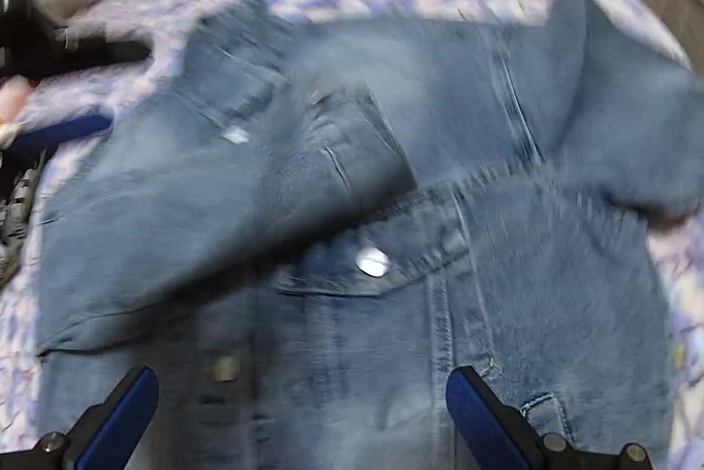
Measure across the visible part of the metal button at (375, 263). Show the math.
Real size: about 2.2 cm
Endpoints: (358, 252), (386, 271)
Apparent size = sqrt((386 - 358)^2 + (271 - 252)^2) = 34 px
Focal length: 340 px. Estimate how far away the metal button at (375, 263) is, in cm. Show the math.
Depth = focal length * real size / apparent size = 340 * 2.2 / 34 = 22.0 cm
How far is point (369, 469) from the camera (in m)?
0.177
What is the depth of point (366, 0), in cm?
31.5
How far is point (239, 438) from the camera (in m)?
0.210
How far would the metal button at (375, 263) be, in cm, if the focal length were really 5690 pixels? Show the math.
Depth = focal length * real size / apparent size = 5690 * 2.2 / 34 = 368.2 cm
